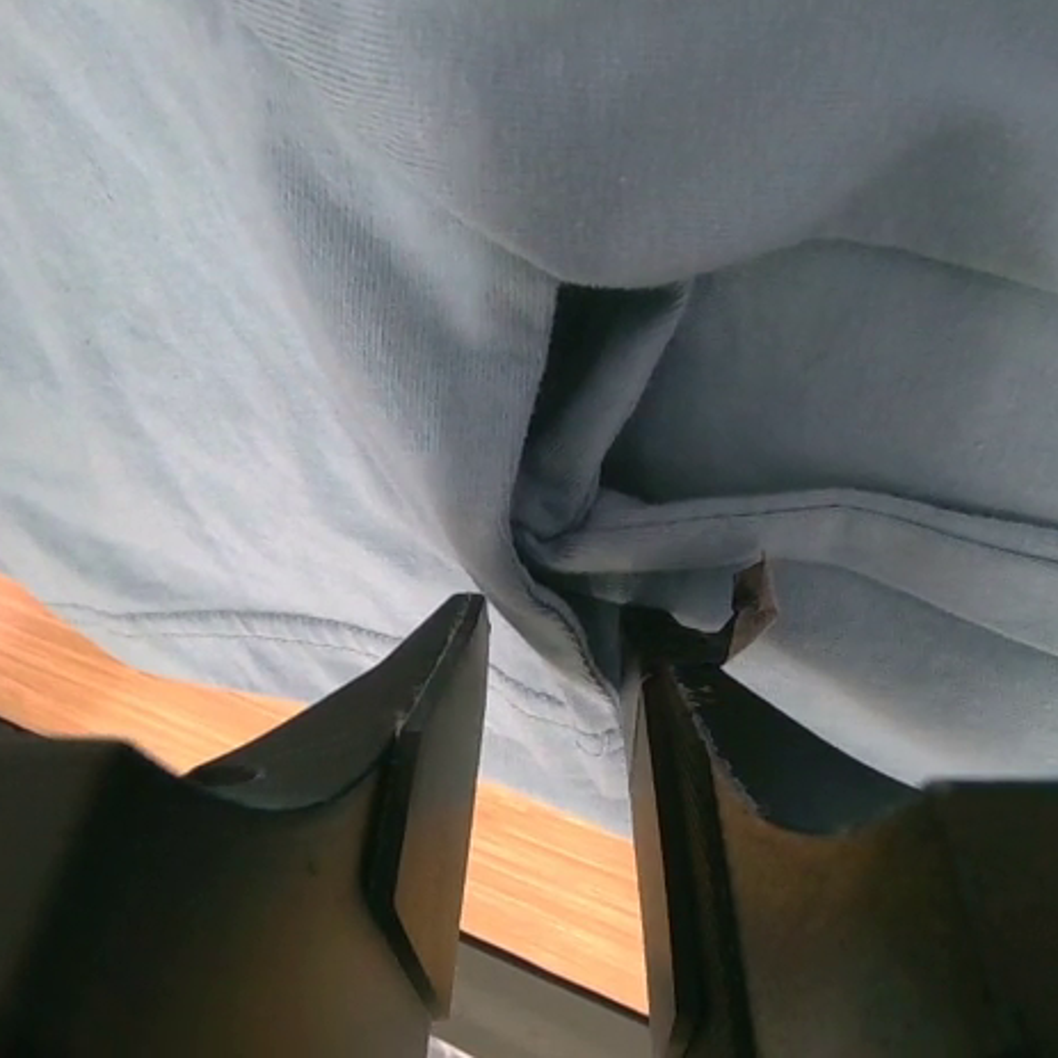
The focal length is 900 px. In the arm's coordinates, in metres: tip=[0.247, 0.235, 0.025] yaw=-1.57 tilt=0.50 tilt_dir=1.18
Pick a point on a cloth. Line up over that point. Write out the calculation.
Cloth: at (293, 302)
Going straight down, the gripper lands at: (551, 616)
Gap right in the picture ≈ -0.032 m
Gap up in the picture ≈ 0.055 m
Picture right, in the arm's axes = (cos(yaw), sin(yaw)) = (cos(-1.57), sin(-1.57)) = (0.001, -1.000)
Picture up, in the arm's axes = (-sin(yaw), cos(yaw)) = (1.000, 0.001)
Move = gap right × picture right + gap up × picture up = -0.032 × (0.001, -1.000) + 0.055 × (1.000, 0.001) = (0.055, 0.032) m
Target = tip + move = (0.247, 0.235) + (0.055, 0.032) = (0.302, 0.267) m
Distance to move = √(0.055² + 0.032²) = 0.064 m
Lined up already (within 0.02 m)? 0.064 ≥ 0.02, so no
